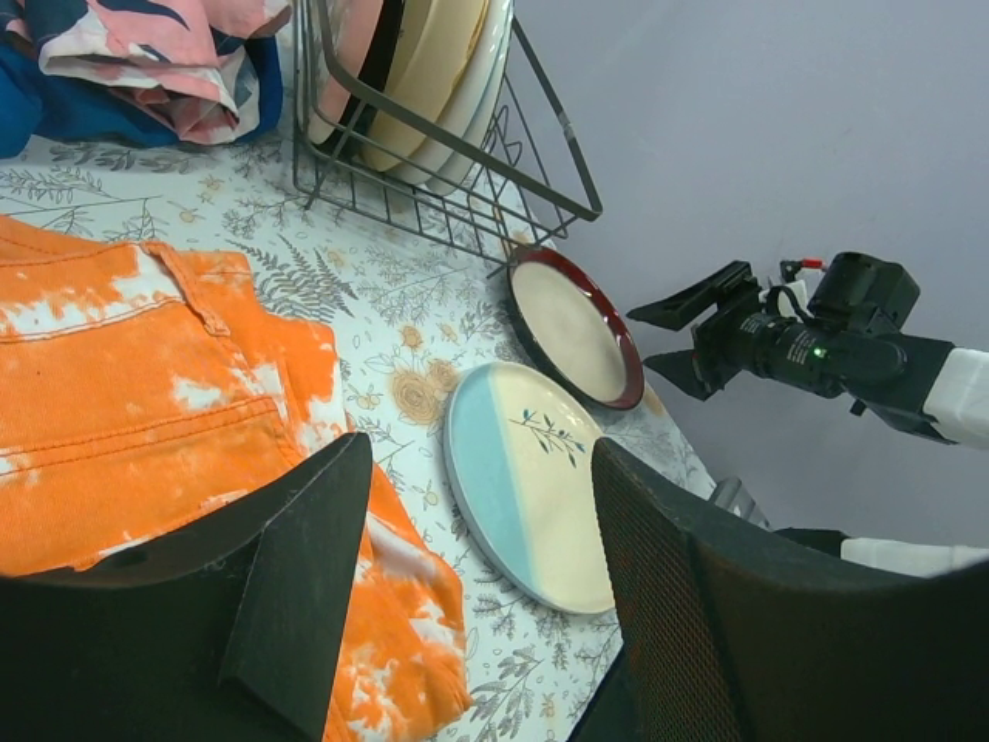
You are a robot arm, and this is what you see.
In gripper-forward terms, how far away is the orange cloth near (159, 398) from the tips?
The orange cloth is 0.079 meters ahead.
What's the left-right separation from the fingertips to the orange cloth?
Best guess: 0.140 meters left.
